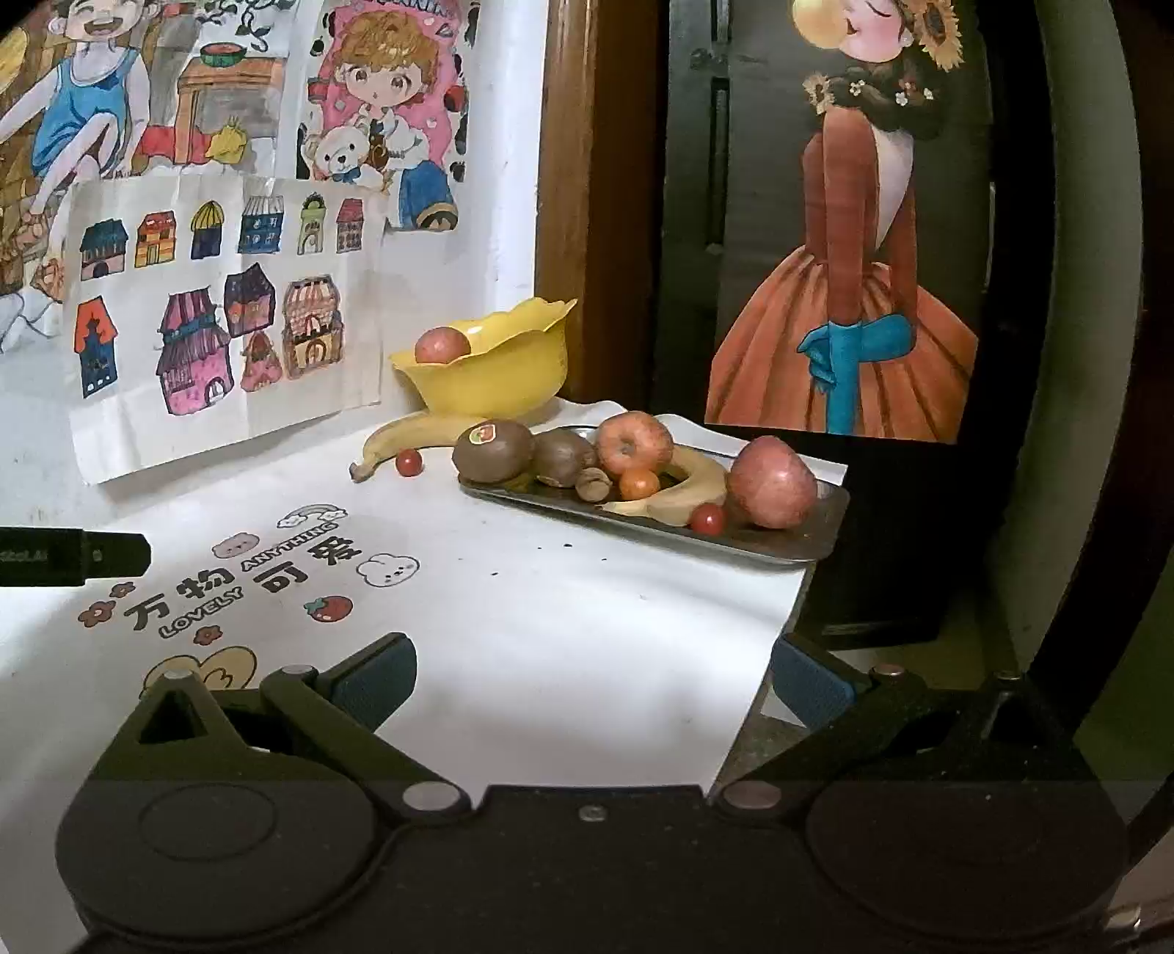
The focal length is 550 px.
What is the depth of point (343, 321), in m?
0.531
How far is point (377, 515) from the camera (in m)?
0.405
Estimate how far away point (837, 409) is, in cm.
96.2
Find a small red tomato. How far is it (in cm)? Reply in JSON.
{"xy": [409, 465], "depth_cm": 47.5}
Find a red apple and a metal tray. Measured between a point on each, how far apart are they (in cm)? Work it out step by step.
Red apple: at (772, 481), depth: about 37.1 cm
Metal tray: at (813, 541), depth: about 35.7 cm
Difference in the image plane: about 4.9 cm
Depth difference = 37.1 - 35.7 = 1.4 cm
Distance = sqrt(difference in the image plane^2 + depth difference^2) = sqrt(4.9^2 + 1.4^2) = 5.1 cm
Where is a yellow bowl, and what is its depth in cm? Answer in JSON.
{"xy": [515, 369], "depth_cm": 53.9}
